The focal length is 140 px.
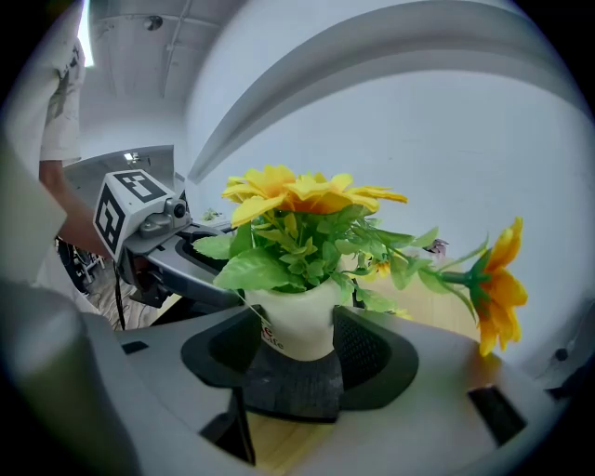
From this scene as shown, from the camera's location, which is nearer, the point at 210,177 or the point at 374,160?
the point at 374,160

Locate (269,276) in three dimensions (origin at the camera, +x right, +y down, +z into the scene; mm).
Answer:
(-18, 28, 91)

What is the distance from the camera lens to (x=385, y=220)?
0.43 m

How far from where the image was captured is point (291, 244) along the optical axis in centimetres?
9.4

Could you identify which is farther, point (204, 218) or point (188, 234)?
point (204, 218)

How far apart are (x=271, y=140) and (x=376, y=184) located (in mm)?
592

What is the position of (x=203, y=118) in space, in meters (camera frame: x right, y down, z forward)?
(-0.857, -1.077, 0.915)

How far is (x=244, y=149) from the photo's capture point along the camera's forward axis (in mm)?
862

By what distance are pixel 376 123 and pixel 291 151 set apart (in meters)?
0.40

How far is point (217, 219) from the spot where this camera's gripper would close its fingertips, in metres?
1.52

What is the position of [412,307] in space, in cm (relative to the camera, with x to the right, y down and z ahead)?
(21.2, 13.2, 19.7)

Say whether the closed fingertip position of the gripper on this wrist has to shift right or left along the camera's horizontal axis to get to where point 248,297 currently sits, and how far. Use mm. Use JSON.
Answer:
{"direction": "left", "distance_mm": 29}

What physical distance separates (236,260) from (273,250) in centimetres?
2.7

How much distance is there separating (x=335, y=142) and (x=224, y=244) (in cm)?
55.5

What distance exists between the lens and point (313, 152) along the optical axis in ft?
1.78

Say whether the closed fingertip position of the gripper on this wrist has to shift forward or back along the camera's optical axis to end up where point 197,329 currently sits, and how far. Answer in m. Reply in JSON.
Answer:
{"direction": "back", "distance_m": 0.056}

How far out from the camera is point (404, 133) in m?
0.31

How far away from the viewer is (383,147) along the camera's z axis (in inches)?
14.47

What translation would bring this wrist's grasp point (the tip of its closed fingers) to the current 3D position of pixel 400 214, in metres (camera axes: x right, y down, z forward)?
(0.346, -0.123, 0.289)

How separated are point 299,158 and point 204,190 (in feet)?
5.86

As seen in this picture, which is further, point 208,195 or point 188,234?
point 208,195

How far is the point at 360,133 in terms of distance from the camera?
0.40 metres

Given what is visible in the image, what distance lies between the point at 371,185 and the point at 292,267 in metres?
0.47

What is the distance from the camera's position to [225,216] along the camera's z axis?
139.5 cm

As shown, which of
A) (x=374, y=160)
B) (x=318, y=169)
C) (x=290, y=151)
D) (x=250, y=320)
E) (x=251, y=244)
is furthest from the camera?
(x=290, y=151)

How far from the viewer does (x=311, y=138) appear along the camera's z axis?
0.53 metres

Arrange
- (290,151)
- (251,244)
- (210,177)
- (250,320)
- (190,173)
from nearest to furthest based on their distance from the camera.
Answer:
(250,320) < (251,244) < (290,151) < (210,177) < (190,173)
